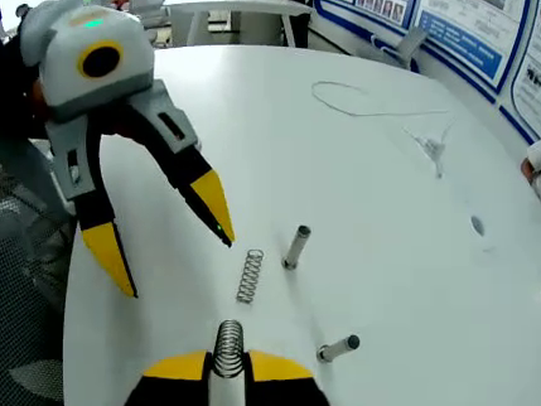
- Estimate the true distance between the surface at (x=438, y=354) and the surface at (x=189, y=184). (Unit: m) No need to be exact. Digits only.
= 0.30
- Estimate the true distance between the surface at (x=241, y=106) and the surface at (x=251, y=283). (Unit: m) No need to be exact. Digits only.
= 0.32
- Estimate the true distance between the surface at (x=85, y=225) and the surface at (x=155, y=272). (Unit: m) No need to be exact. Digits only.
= 0.12
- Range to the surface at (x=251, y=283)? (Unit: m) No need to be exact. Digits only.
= 0.24
